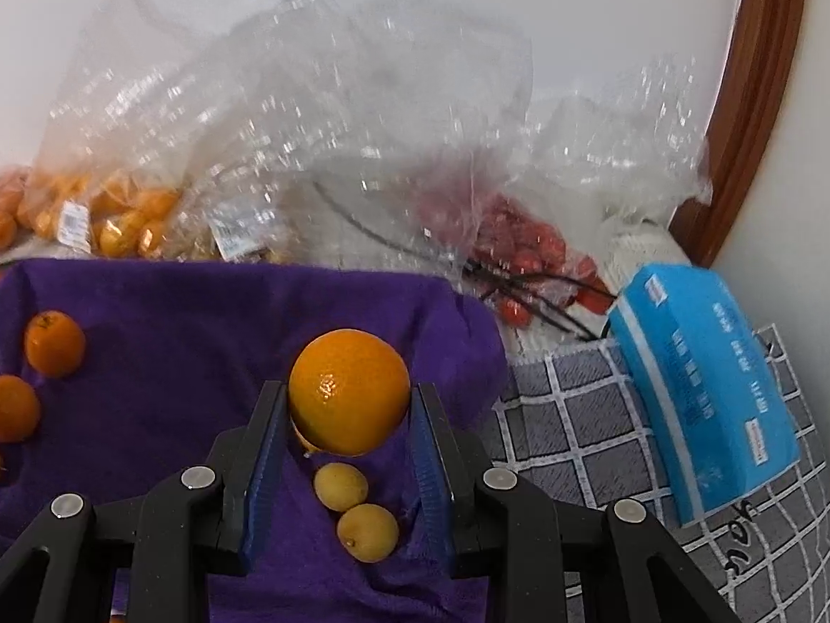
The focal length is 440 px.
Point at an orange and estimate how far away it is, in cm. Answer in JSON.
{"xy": [350, 391], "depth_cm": 10.9}
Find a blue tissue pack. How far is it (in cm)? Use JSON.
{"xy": [699, 369], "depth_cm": 17.8}
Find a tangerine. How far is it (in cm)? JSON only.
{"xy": [53, 337], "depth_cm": 22.4}
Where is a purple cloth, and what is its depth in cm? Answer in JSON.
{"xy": [183, 344], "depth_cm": 26.3}
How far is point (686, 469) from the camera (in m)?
0.172
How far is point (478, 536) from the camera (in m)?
0.065
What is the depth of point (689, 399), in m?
0.181
